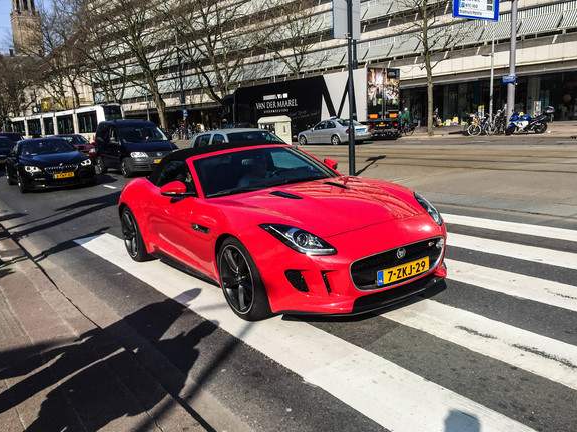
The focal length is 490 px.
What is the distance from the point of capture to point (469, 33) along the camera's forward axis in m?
36.5

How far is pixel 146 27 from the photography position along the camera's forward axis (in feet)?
140

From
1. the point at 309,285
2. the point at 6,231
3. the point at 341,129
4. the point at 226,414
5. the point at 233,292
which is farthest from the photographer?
the point at 341,129

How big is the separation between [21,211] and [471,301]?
34.2ft

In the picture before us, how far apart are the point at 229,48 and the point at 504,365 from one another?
4585cm

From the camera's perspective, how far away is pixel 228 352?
368cm

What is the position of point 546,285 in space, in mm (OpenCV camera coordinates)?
(2406, 650, 4571)

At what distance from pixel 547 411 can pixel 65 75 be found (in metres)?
62.7

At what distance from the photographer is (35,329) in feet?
13.9

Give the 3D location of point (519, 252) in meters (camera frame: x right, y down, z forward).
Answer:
(2.67, 0.42, 5.68)

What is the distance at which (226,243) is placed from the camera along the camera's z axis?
4156 mm

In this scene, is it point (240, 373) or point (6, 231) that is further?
point (6, 231)

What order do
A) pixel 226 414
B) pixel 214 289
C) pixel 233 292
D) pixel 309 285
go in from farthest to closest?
1. pixel 214 289
2. pixel 233 292
3. pixel 309 285
4. pixel 226 414

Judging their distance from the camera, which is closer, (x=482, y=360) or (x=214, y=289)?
(x=482, y=360)

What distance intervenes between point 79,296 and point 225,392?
2.73m

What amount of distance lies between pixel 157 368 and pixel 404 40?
42.7m

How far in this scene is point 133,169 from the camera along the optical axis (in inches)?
620

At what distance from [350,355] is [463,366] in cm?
76

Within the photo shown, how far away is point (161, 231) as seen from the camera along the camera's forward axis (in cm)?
545

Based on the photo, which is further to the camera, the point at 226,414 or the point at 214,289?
the point at 214,289

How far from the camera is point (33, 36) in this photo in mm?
50501

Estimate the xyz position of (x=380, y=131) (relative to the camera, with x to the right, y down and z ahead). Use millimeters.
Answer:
(5383, -4968, 28910)

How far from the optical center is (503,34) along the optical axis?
1368 inches
